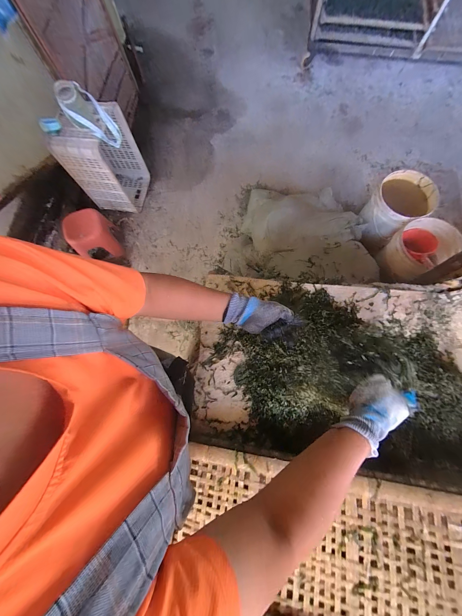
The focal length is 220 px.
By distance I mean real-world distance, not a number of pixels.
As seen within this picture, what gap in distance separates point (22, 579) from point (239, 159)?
2.110 meters

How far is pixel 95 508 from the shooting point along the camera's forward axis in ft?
0.514

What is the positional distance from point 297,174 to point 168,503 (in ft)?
6.401

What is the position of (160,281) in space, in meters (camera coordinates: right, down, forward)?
(-0.121, -0.047, 0.378)

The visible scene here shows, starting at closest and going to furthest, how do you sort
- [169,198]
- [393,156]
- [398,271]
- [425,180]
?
[398,271]
[425,180]
[169,198]
[393,156]

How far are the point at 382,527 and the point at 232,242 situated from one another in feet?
4.686

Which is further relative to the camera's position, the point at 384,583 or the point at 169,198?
the point at 169,198

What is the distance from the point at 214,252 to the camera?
4.899 ft

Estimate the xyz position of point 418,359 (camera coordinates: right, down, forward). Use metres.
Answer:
(0.549, 0.151, 0.642)

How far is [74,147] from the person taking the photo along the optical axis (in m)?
1.034

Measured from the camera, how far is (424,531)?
43.2cm

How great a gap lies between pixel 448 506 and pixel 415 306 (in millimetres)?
495

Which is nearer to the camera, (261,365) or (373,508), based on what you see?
(373,508)

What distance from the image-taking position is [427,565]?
41.6cm

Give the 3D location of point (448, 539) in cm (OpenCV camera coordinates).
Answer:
(41.9, 44.4, 42.1)

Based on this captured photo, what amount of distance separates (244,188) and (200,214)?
1.324ft

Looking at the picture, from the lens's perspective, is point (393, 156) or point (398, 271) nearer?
point (398, 271)

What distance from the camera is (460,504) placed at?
42.5cm

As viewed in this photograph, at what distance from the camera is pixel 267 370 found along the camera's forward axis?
648mm

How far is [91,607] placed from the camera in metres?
0.128

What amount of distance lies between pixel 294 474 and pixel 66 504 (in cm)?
27.9

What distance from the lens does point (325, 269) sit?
1010mm

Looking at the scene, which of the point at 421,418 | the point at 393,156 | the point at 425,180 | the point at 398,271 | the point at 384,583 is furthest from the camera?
the point at 393,156
